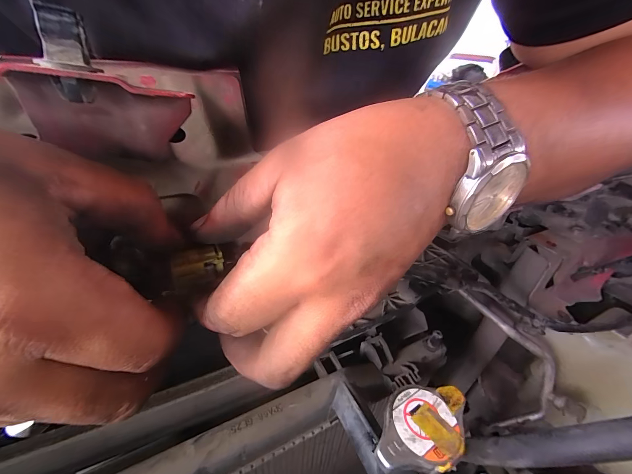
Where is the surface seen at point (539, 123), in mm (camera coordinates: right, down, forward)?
(96, -49, 120)

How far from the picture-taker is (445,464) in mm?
145

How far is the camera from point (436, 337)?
31.7 centimetres

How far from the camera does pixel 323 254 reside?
91 millimetres

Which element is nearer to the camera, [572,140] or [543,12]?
[572,140]

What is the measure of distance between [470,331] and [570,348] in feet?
0.419

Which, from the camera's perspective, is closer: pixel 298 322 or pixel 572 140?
pixel 298 322

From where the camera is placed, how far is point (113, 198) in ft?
0.341

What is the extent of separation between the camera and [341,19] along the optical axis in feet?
0.557

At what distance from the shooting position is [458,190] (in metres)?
0.115

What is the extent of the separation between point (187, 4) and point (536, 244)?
38.5cm

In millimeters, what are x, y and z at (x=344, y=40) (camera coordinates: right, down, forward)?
(18, -123, 176)

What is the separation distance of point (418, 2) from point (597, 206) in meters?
0.325

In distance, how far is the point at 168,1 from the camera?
0.460 ft

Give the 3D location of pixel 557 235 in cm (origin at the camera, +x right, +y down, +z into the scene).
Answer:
(28.2, -0.2, 32.8)

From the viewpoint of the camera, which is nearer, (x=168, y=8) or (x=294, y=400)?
(x=168, y=8)

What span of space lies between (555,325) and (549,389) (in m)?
0.088

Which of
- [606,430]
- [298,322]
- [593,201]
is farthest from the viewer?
[593,201]

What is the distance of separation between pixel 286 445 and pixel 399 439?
146 millimetres

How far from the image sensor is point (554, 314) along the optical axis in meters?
0.320

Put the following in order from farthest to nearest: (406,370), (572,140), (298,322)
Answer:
(406,370) > (572,140) > (298,322)

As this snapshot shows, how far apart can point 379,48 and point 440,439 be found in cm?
23.1

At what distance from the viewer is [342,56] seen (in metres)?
0.182
